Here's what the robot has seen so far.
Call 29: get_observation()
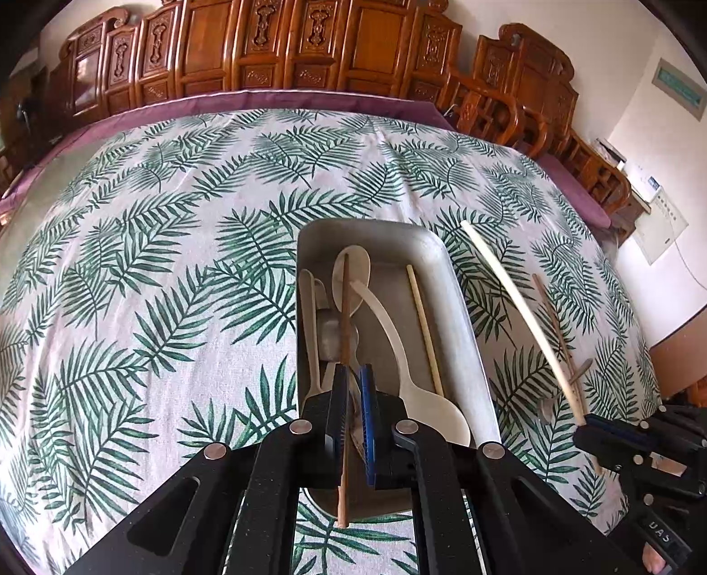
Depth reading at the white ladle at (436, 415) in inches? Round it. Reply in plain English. The estimated depth of the white ladle at (436, 415) from the camera is 7 inches.
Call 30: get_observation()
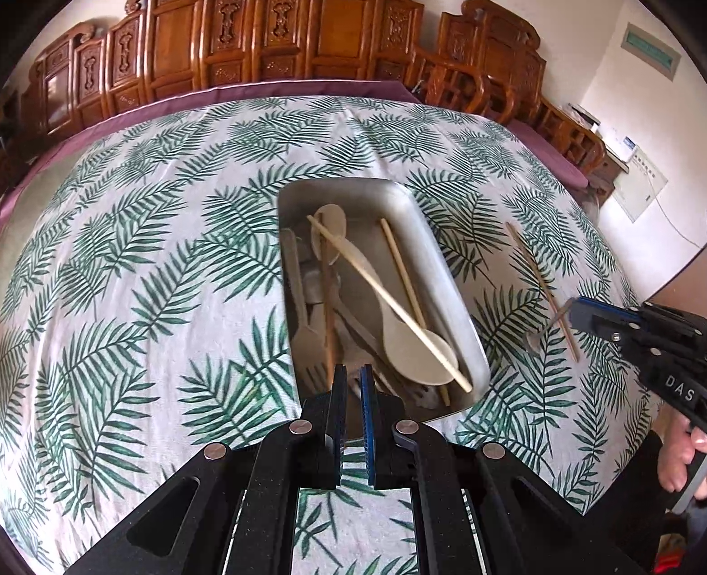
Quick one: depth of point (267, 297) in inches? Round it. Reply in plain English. The camera is separated from point (267, 297) by 9 inches.
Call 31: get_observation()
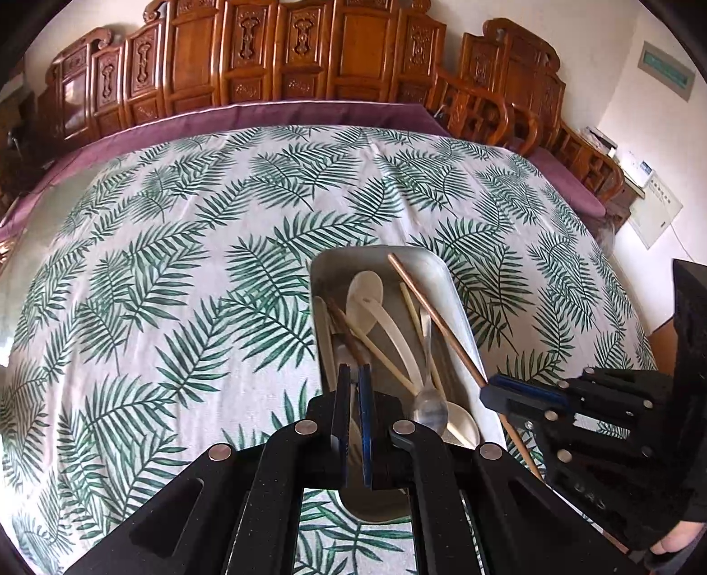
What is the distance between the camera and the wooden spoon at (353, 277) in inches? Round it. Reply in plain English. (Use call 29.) From where the picture was taken, the wooden spoon at (353, 277) is about 9 inches away.
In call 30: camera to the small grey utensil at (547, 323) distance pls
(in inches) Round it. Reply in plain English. The small grey utensil at (547, 323) lies at roughly 10 inches from the camera.
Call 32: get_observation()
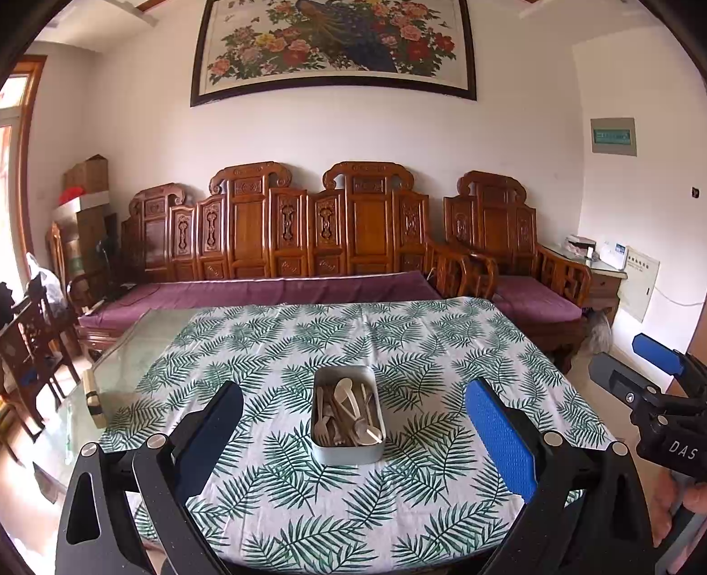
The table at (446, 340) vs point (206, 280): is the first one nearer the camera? yes
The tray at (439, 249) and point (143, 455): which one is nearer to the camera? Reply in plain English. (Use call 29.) Measured from the camera, the closer of the tray at (439, 249) and point (143, 455) is point (143, 455).
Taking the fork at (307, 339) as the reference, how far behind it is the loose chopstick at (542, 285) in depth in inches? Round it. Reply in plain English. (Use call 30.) The difference in camera distance, the loose chopstick at (542, 285) minus the fork at (307, 339), is 4 inches.
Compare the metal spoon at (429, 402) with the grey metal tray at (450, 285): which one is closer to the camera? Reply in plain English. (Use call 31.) Between the metal spoon at (429, 402) and the grey metal tray at (450, 285), the lens is nearest to the metal spoon.
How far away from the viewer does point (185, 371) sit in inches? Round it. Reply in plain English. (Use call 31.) Point (185, 371) lies at roughly 8 inches from the camera.
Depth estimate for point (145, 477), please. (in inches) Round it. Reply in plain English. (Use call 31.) The distance between the lens and point (145, 477) is 6 inches.
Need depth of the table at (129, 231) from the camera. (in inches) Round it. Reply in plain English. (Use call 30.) The photo places the table at (129, 231) at a depth of 9 inches.
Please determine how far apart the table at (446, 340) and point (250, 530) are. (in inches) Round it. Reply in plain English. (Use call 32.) Measured point to point, the table at (446, 340) and point (250, 530) are 26 inches apart.
